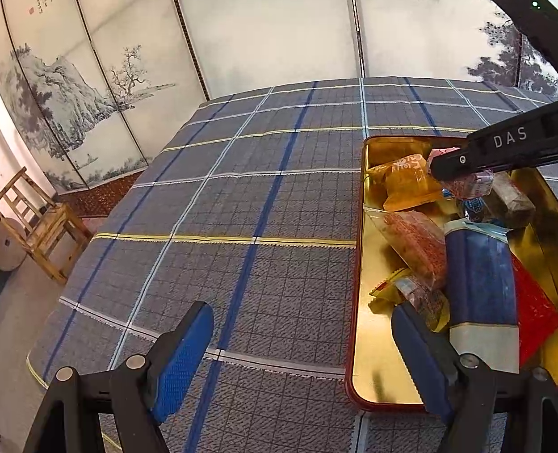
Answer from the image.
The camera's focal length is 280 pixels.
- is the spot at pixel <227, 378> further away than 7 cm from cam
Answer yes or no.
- yes
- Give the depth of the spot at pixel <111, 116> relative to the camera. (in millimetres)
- About 1001 mm.
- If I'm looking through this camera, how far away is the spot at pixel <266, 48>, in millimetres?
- 675 mm, roughly.
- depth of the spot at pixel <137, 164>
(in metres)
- 1.20 m.
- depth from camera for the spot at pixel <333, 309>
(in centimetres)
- Maybe 19 cm.
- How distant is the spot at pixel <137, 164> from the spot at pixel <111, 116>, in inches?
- My estimate is 11 in.
